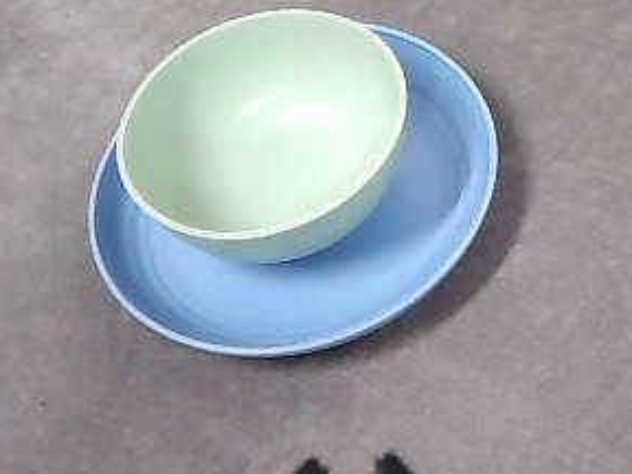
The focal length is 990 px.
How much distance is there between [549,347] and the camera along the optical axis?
415 millimetres

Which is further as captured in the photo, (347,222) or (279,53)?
(279,53)

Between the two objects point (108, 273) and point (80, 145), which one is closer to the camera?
point (108, 273)

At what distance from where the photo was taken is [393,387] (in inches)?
16.59

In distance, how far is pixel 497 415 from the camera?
404mm

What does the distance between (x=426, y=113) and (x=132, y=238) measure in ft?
0.515

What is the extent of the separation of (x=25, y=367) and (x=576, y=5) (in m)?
0.336

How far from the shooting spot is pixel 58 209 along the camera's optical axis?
0.525 meters

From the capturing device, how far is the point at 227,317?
1.479 feet

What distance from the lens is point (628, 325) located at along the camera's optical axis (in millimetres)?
413

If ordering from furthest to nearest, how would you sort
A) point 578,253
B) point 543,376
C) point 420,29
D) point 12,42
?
1. point 12,42
2. point 420,29
3. point 578,253
4. point 543,376

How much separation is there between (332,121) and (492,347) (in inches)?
5.53

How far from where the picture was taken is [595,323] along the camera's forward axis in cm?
41.7

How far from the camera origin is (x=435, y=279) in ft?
1.381

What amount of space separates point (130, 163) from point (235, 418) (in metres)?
0.126

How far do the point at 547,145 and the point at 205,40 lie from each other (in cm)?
17.3

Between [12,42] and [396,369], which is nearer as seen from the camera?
[396,369]

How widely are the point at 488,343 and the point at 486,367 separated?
11 mm

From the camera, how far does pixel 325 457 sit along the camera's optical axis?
41.1cm

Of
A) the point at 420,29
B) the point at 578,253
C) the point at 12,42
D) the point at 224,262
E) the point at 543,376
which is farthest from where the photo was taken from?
the point at 12,42

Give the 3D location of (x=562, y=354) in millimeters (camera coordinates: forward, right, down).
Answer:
(412, 104, 49)

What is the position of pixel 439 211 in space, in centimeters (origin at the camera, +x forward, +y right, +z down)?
(46.1, 5.8, -1.2)

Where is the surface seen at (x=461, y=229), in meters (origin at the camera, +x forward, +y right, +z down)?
(0.442, 0.066, -0.003)
